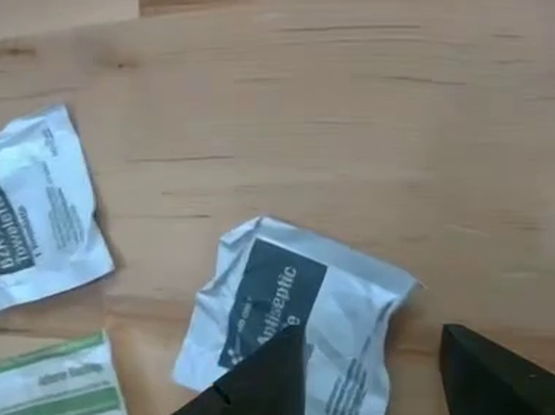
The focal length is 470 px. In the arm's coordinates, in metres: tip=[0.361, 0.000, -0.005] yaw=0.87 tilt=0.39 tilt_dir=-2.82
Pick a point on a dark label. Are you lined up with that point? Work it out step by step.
Dark label: at (284, 276)
Going straight down, the gripper lands at: (381, 340)
Offset right in the image ≈ -0.024 m
Offset up in the image ≈ 0.014 m
Image right, in the arm's axes = (cos(yaw), sin(yaw)) = (cos(0.87), sin(0.87)) = (0.645, 0.764)
Image up, in the arm's axes = (-sin(yaw), cos(yaw)) = (-0.764, 0.645)
Move = offset right · image right + offset up · image up = -0.024 · (0.645, 0.764) + 0.014 · (-0.764, 0.645) = (-0.026, -0.009) m
Target = tip + move = (0.361, 0.000) + (-0.026, -0.009) = (0.335, -0.009) m
Distance to move = √((-0.026)² + (-0.009)²) = 0.028 m
Lined up (within 0.02 m)? 0.028 ≥ 0.02, so no
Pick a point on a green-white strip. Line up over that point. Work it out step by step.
Green-white strip: at (57, 350)
Going straight down, the gripper lands at: (381, 340)
Offset right in the image ≈ -0.095 m
Offset up in the image ≈ -0.012 m
Image right, in the arm's axes = (cos(yaw), sin(yaw)) = (cos(0.87), sin(0.87)) = (0.645, 0.764)
Image up, in the arm's axes = (-sin(yaw), cos(yaw)) = (-0.764, 0.645)
Move = offset right · image right + offset up · image up = -0.095 · (0.645, 0.764) + (-0.012) · (-0.764, 0.645) = (-0.052, -0.080) m
Target = tip + move = (0.361, 0.000) + (-0.052, -0.080) = (0.309, -0.080) m
Distance to move = √((-0.052)² + (-0.080)²) = 0.095 m
Lined up to begin with (within 0.02 m)? 0.095 ≥ 0.02, so no
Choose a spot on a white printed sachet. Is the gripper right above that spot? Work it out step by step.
White printed sachet: at (12, 193)
Going straight down, the gripper lands at: (381, 340)
Offset right in the image ≈ -0.104 m
Offset up in the image ≈ 0.034 m
Image right, in the arm's axes = (cos(yaw), sin(yaw)) = (cos(0.87), sin(0.87)) = (0.645, 0.764)
Image up, in the arm's axes = (-sin(yaw), cos(yaw)) = (-0.764, 0.645)
Move = offset right · image right + offset up · image up = -0.104 · (0.645, 0.764) + 0.034 · (-0.764, 0.645) = (-0.093, -0.058) m
Target = tip + move = (0.361, 0.000) + (-0.093, -0.058) = (0.268, -0.058) m
Distance to move = √((-0.093)² + (-0.058)²) = 0.110 m
Lined up (within 0.02 m)? 0.110 ≥ 0.02, so no
